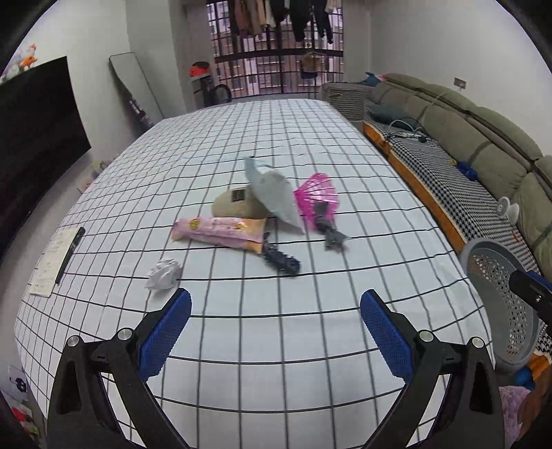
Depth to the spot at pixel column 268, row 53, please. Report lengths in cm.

Its depth is about 269.8 cm.

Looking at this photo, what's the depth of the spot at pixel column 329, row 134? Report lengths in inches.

Roughly 19.8 in from the viewpoint.

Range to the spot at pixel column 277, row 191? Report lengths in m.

I'd say 0.234 m.

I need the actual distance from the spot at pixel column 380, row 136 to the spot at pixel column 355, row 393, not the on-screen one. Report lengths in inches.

It's about 60.8 in.

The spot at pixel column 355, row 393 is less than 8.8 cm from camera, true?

no

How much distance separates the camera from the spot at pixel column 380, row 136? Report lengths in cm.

126.4 cm from the camera.

